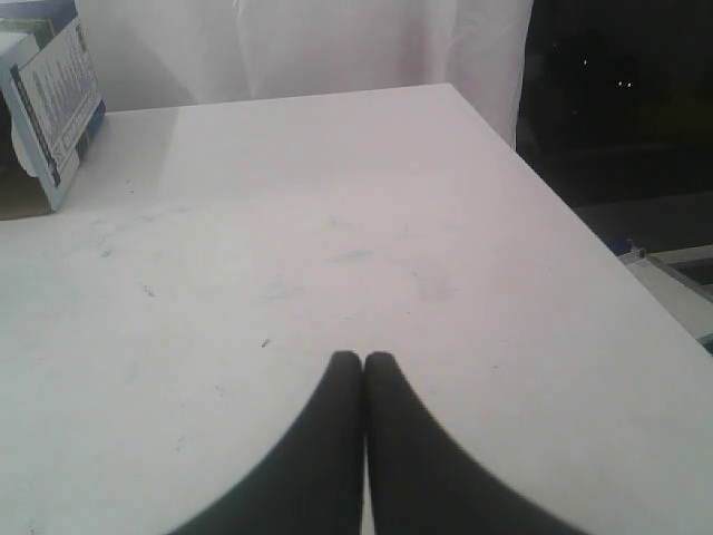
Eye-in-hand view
Is the box near (x=50, y=106) nearer than 30 centimetres to the camera or not?
=> No.
I need the actual distance from the box near (x=50, y=106) to the spot at pixel (x=691, y=115), not the on-screen one. Give it in cm.
=> 115.3 centimetres.
Estimate how far from the lens the spot at pixel (x=664, y=178) is. Give it in cm.
=> 119.0 centimetres.
Looking at this photo, what's the depth of the spot at pixel (x=401, y=74), in cm?
=> 73.8 centimetres.
I'm trying to tell which is farther from the camera, the spot at pixel (x=435, y=398) or the spot at pixel (x=337, y=52).
=> The spot at pixel (x=337, y=52).
I'm trying to tell which is farther from the camera, the spot at pixel (x=281, y=96) or the spot at pixel (x=691, y=115).
=> The spot at pixel (x=691, y=115).
Distance of the spot at pixel (x=260, y=103) from the lens, in cm?
=> 66.8 centimetres.
